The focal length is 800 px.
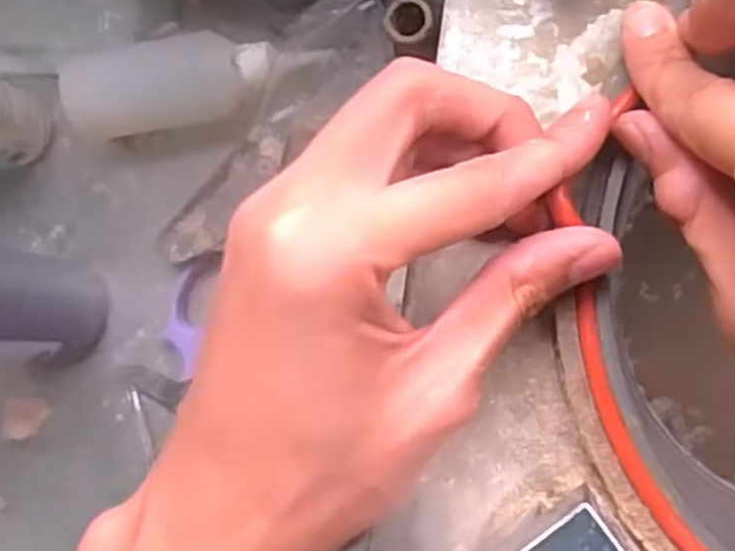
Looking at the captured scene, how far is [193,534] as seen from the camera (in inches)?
7.71

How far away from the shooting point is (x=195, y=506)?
0.646 feet

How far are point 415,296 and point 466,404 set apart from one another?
0.047 metres

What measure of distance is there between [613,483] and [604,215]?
2.89 inches

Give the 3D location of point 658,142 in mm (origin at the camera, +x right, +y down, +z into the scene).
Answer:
(76, -35, 195)

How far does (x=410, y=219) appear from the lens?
181mm

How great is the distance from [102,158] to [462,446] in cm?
40.0

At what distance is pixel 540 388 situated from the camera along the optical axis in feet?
0.731

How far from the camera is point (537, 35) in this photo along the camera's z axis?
9.02 inches

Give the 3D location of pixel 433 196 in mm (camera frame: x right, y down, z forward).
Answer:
(16, -18, 184)

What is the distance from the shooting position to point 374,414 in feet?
0.610

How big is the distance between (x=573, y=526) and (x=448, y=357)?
1.97 inches

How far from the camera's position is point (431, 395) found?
0.193 meters

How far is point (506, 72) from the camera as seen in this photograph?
0.231m

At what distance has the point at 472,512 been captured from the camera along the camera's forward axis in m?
0.226

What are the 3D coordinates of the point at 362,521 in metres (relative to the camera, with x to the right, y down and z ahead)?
(0.001, 0.059, 0.199)
